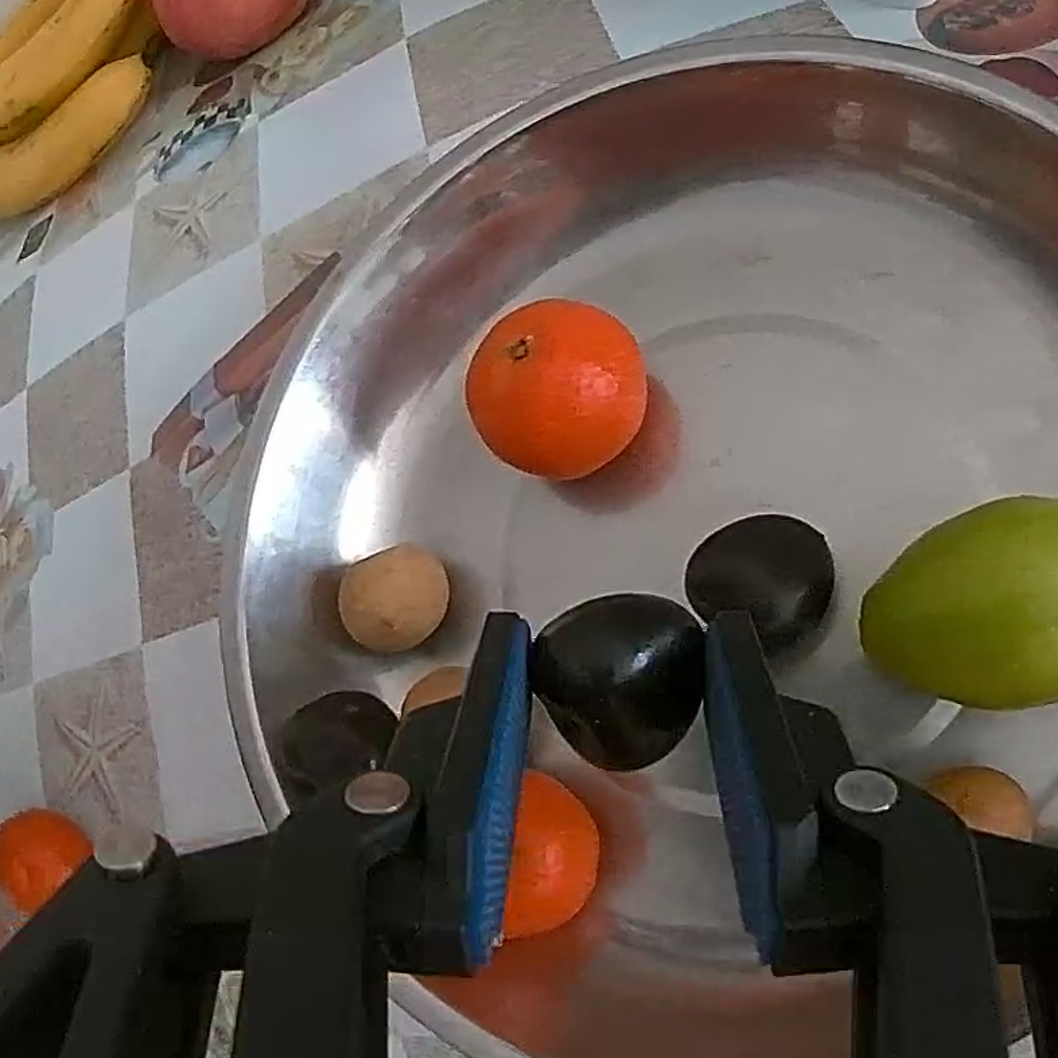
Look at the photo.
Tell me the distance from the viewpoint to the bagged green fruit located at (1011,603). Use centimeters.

Approximately 12.7 centimeters.

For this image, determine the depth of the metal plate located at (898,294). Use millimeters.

Approximately 185 millimeters.

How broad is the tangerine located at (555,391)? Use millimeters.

Approximately 39 millimeters.

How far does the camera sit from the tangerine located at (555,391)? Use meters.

Approximately 0.170 meters.

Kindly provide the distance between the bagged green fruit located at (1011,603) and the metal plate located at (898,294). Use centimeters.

Approximately 8.5 centimeters.

